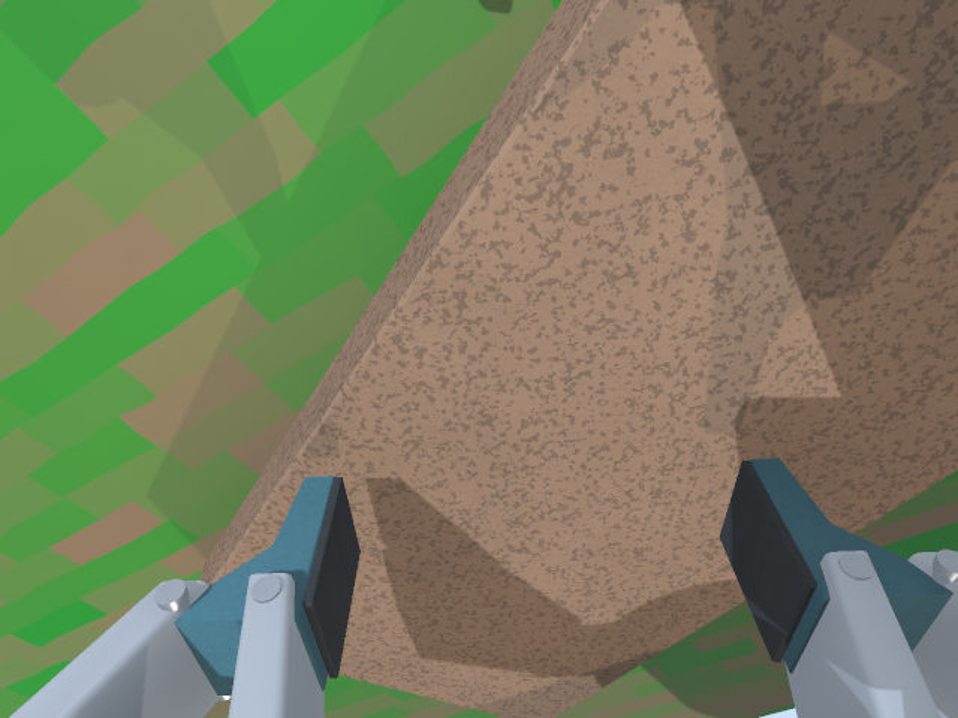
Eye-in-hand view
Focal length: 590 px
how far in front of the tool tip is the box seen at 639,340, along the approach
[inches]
about 0.4 in
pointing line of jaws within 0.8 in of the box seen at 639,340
no
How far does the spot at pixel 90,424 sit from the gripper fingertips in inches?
about 4.7 in
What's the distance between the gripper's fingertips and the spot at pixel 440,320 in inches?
about 1.8 in
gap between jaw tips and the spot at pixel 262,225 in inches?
about 3.2 in
